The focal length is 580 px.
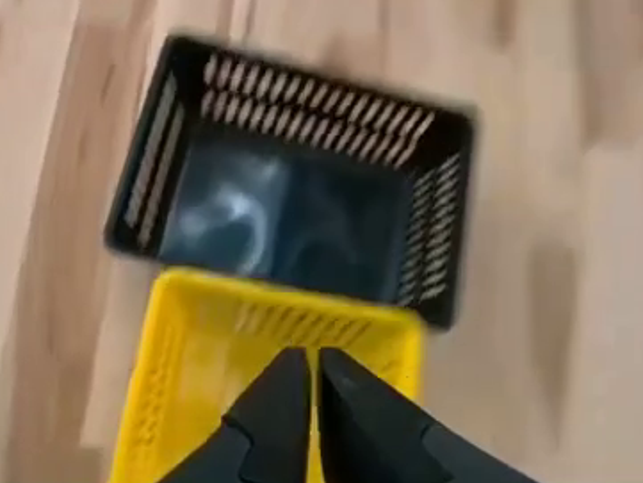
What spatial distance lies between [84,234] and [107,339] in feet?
0.182

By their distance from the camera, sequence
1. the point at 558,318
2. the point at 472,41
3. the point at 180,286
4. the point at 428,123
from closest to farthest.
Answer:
1. the point at 180,286
2. the point at 428,123
3. the point at 558,318
4. the point at 472,41

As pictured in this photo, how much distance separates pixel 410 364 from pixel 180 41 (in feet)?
0.592

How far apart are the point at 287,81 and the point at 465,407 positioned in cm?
18.7

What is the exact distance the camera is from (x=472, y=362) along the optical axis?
309 mm

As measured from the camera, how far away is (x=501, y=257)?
33.2 centimetres

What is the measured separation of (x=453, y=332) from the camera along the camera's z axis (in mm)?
311

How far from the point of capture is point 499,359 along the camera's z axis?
31.3 cm

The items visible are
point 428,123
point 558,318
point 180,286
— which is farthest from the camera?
point 558,318

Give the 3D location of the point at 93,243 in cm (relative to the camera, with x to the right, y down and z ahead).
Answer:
(-11.6, 0.1, 28.3)

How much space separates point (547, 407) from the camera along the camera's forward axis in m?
0.311

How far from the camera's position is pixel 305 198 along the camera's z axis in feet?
1.031

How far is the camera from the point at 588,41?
1.287 feet

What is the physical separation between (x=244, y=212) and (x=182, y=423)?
0.112 m

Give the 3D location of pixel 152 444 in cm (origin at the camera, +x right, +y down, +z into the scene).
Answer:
(-7.6, 9.1, 24.7)

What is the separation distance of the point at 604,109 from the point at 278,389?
361mm

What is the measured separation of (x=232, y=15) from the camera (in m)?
0.343

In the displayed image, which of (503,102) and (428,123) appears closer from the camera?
(428,123)

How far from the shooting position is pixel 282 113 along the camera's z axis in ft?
0.993

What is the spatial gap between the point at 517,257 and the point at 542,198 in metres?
0.041

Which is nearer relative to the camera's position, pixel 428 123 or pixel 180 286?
pixel 180 286

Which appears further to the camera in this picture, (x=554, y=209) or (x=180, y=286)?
(x=554, y=209)

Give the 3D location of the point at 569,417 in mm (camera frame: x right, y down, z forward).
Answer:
(130, 93, 311)
